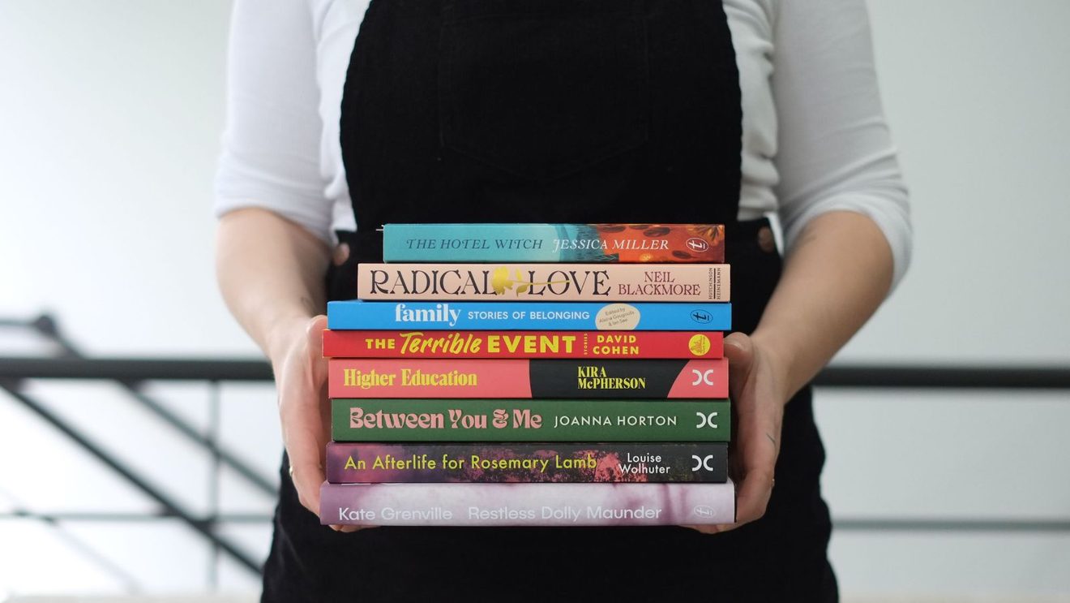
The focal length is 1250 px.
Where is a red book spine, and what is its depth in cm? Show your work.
Position in the image: (522, 342)
Opposite edges: (323, 342), (721, 342)
Span in the image = 721 - 323 = 398 px
True span ~ 22.9 cm
Distance = focal length * true span / span in the image = 1250 * 22.9 / 398 = 71.9 cm
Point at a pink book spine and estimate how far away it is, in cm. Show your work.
Position in the image: (528, 503)
Opposite edges: (320, 503), (734, 503)
Span in the image = 734 - 320 = 414 px
True span ~ 23.6 cm
Distance = focal length * true span / span in the image = 1250 * 23.6 / 414 = 71.3 cm
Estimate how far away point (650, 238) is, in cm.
71.5
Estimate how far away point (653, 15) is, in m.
0.85
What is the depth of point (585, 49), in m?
0.85
